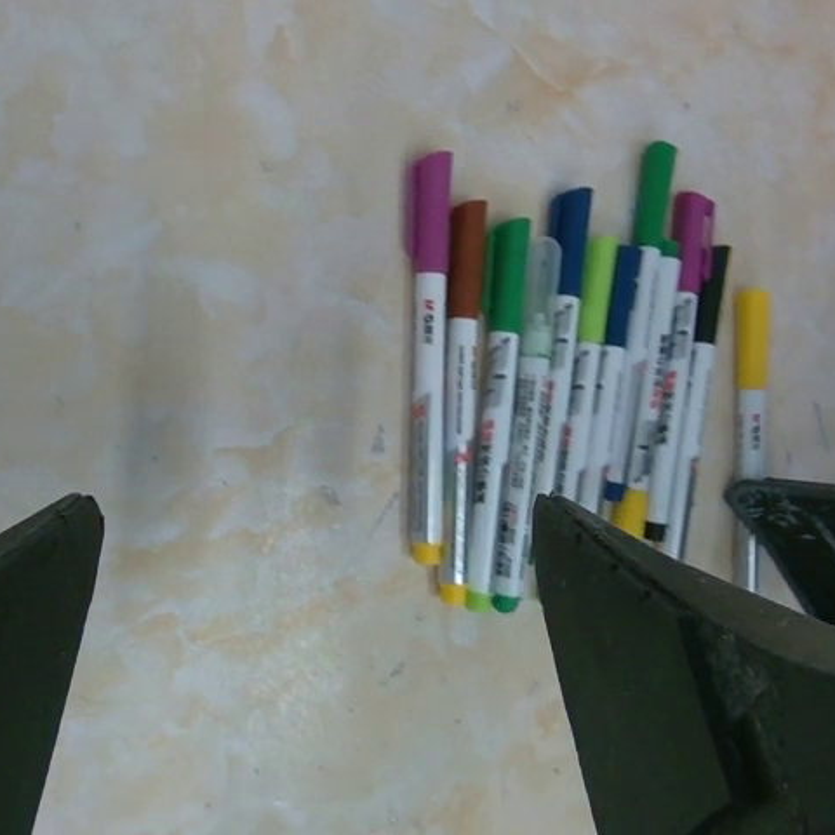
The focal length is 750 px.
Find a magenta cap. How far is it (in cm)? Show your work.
Pixel: (432, 169)
Edges: (430, 272), (432, 154)
Span in pixels = √((432 - 430)² + (272 - 154)²) = 118 px
Actual span ≈ 4.0 cm
Depth = focal length × actual span / span in pixels = 750 × 4.0 / 118 = 25.4 cm
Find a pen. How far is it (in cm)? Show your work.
Pixel: (467, 218)
Edges: (449, 604), (469, 203)
Span in pixels = √((469 - 449)² + (604 - 203)²) = 401 px
Actual span ≈ 13.9 cm
Depth = focal length × actual span / span in pixels = 750 × 13.9 / 401 = 26.0 cm
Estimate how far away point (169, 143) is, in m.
0.230
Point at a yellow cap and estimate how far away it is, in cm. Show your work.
Pixel: (754, 300)
Edges: (753, 289), (753, 388)
Span in pixels = 388 - 289 = 99 px
Actual span ≈ 4.2 cm
Depth = focal length × actual span / span in pixels = 750 × 4.2 / 99 = 31.8 cm
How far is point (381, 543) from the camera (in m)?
0.261
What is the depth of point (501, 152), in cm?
27.4
